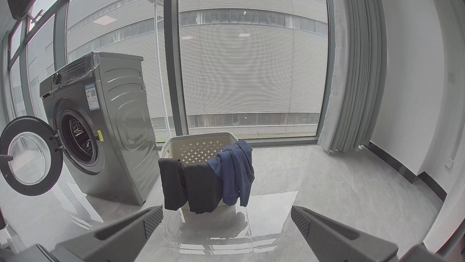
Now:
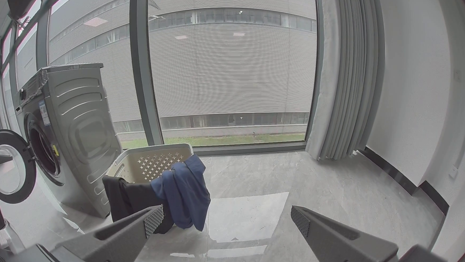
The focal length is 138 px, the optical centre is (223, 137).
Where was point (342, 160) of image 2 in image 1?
[349, 153]
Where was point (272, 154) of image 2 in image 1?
[288, 147]
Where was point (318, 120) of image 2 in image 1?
[329, 117]
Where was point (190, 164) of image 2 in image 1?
[242, 146]
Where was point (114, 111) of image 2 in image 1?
hidden
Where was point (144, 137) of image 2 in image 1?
[170, 131]
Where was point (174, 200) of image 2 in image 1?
[229, 176]
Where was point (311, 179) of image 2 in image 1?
[325, 168]
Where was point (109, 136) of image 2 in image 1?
[146, 128]
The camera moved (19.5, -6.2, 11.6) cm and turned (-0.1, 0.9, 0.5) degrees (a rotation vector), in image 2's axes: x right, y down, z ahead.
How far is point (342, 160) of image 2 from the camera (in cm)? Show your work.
In image 1: (349, 153)
Lens distortion: too large to triangulate
Estimated depth ~ 103.6 cm
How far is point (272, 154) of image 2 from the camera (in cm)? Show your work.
In image 1: (288, 147)
Lens distortion: too large to triangulate
Estimated depth ~ 121.3 cm
